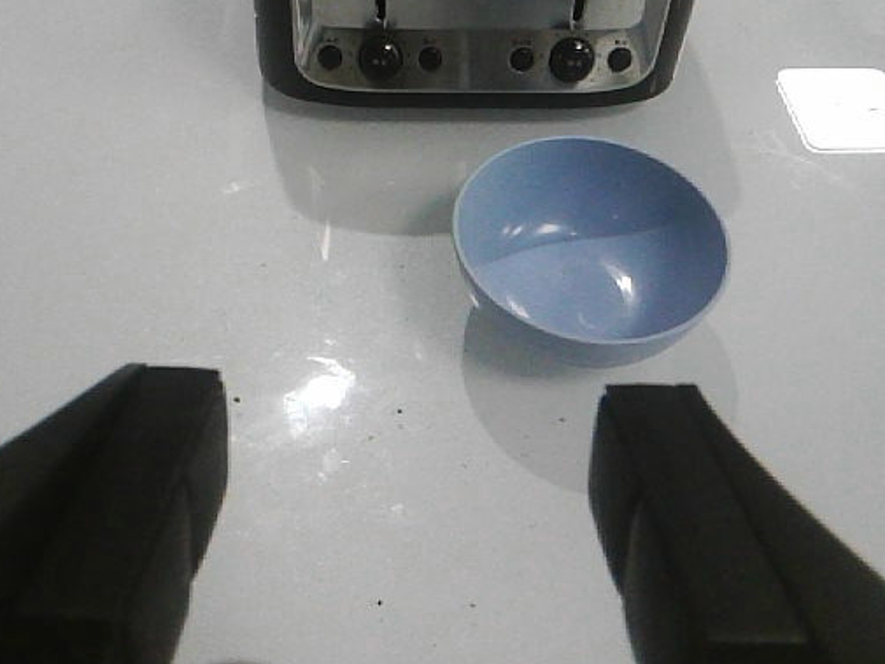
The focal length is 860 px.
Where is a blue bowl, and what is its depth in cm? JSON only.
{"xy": [591, 249], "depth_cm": 47.4}
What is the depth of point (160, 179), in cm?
50.6
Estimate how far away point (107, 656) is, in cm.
7.5
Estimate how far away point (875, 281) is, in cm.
47.4
